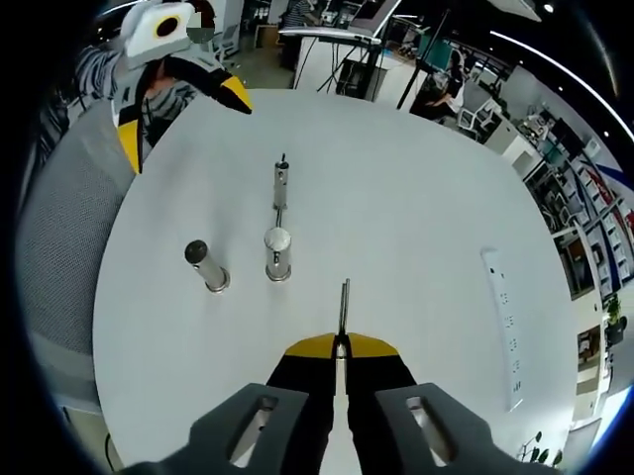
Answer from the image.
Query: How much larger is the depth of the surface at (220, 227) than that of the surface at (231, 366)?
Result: 0.062 meters
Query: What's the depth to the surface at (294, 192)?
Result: 0.257 meters
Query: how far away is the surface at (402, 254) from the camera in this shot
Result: 0.248 meters
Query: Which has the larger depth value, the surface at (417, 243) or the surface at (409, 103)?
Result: the surface at (409, 103)
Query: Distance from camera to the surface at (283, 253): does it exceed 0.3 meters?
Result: no
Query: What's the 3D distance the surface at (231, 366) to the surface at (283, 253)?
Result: 0.117 meters
